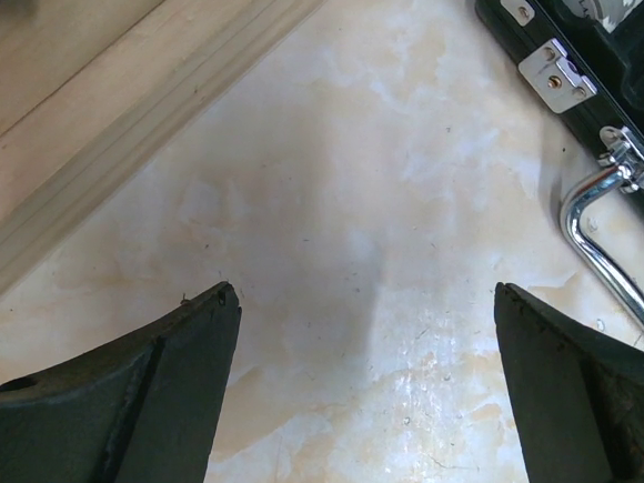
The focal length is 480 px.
1. Range to the point at (182, 314)?
0.118 metres.
2. In the actual world, the silver handle located at (613, 272) is how far from the point at (182, 314)?
0.194 metres.
3. Find the distance between the point at (273, 211) and the point at (313, 410).
0.079 metres.
4. how far is it the point at (443, 86) to the point at (373, 444)
0.154 metres.
5. Depth reading at the silver handle located at (613, 272)?
0.213 metres.
6. Please tell me the depth of the point at (350, 62) as seen from the camera.
0.199 metres.
